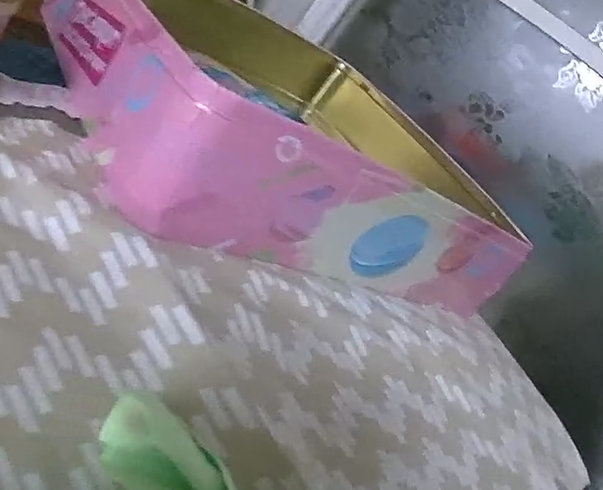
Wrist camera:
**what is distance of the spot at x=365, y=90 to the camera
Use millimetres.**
592 millimetres.

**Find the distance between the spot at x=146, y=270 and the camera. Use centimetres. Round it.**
21 centimetres.

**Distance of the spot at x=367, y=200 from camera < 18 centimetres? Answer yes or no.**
No.

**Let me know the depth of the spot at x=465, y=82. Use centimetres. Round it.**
61 centimetres.

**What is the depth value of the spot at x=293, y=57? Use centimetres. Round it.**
59 centimetres.

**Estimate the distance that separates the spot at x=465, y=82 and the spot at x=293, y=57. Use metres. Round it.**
0.18 metres.

